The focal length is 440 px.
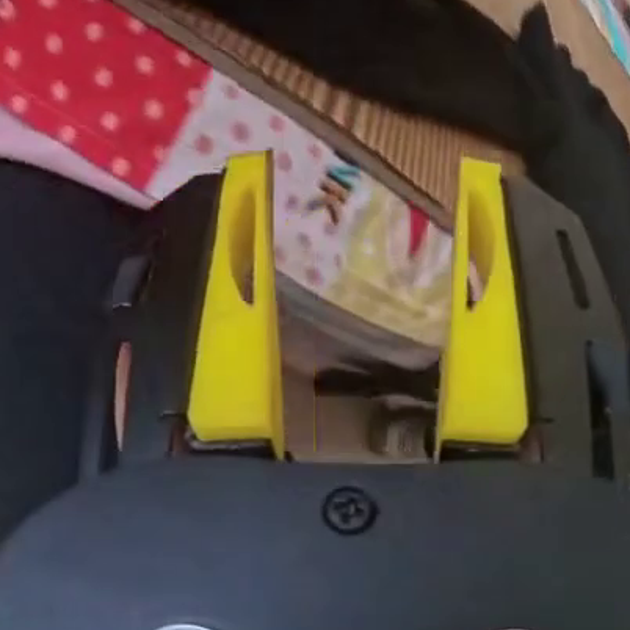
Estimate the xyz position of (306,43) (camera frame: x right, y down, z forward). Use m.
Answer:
(-0.010, -0.187, 0.269)

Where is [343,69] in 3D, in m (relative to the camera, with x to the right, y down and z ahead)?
(0.019, -0.176, 0.286)

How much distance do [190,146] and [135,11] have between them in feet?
0.306

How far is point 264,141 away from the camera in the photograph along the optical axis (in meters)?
0.251

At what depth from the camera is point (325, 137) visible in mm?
281

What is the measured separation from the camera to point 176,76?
9.12 inches

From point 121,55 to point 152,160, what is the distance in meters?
0.068

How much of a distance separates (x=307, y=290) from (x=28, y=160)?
0.183m

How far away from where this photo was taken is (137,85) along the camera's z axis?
225 millimetres

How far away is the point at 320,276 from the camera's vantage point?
0.924 ft

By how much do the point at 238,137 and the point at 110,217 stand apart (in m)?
0.091

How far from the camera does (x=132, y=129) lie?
22.9 centimetres

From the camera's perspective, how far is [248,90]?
250 mm

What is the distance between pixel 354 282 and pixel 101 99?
0.196 metres

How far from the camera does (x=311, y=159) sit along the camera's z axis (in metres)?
0.276

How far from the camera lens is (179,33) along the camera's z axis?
22.5cm

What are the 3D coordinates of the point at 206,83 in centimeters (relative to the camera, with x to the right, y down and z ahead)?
(-7.0, -13.4, 23.9)
